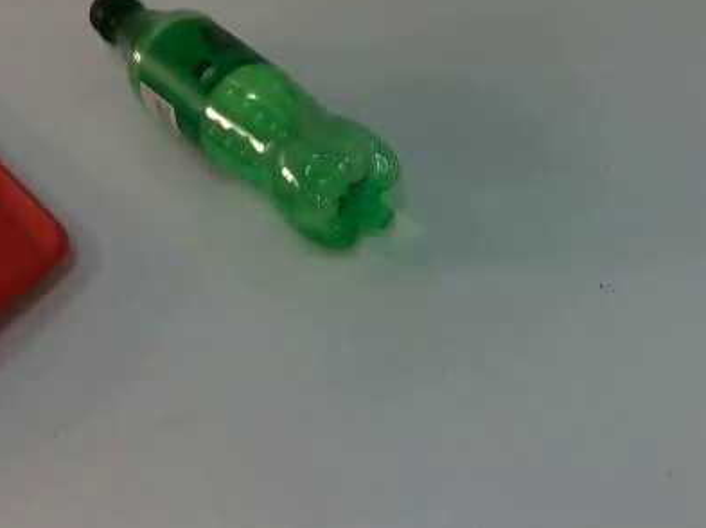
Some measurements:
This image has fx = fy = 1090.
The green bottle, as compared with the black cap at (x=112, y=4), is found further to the right in the image.
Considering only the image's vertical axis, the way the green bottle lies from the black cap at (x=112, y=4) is down.
